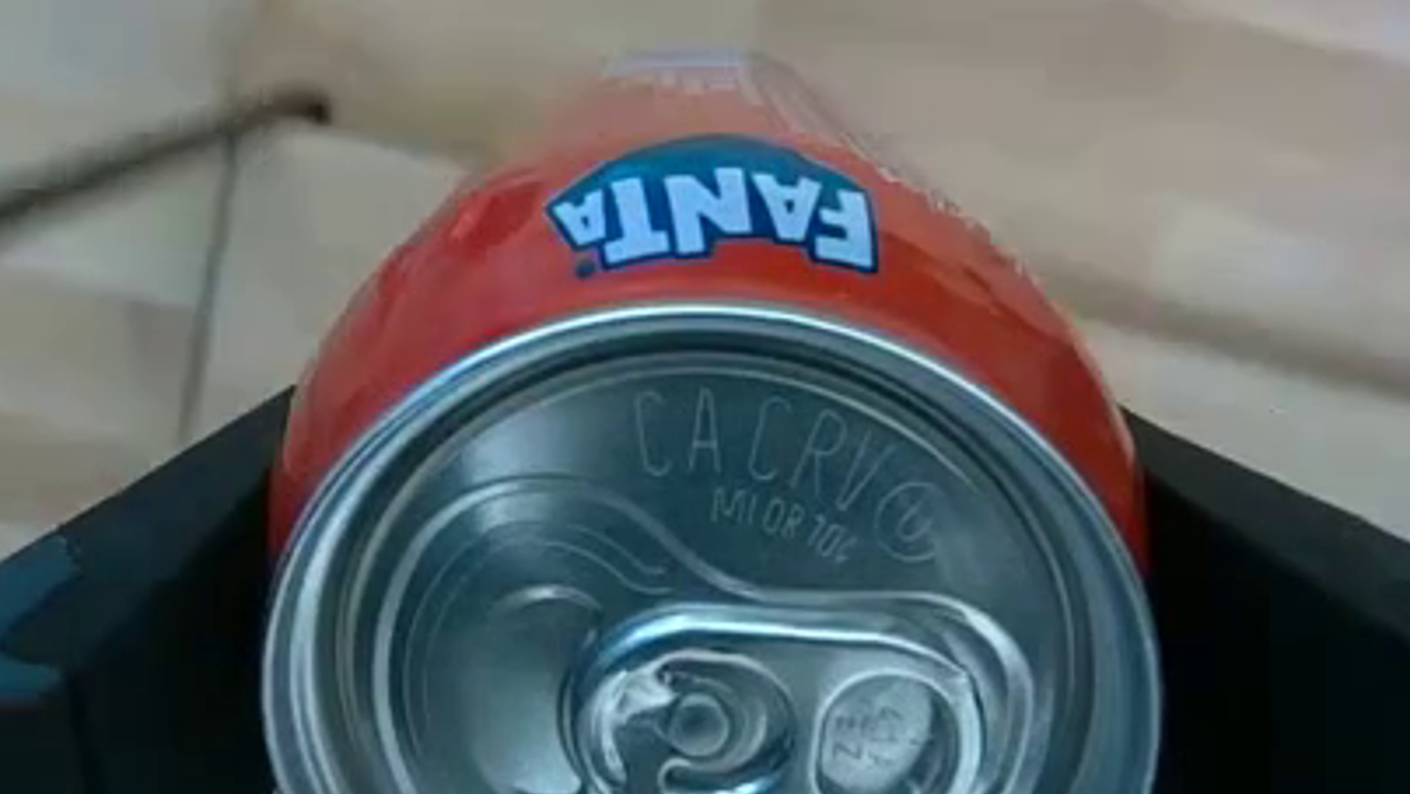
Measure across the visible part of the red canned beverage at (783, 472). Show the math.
Real span ≈ 5.6 cm
Edges: (278, 472), (1135, 472)
Span in the image = 1135 − 278 = 857 px
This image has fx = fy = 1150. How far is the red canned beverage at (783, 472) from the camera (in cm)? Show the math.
Depth = focal length × real span / span in the image = 1150 × 5.6 / 857 = 7.5 cm
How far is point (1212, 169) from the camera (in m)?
0.289
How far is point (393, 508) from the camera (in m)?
0.072
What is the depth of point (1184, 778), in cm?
8.0
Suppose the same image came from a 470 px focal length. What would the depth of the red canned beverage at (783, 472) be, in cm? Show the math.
Depth = focal length × real span / span in the image = 470 × 5.6 / 857 = 3.1 cm
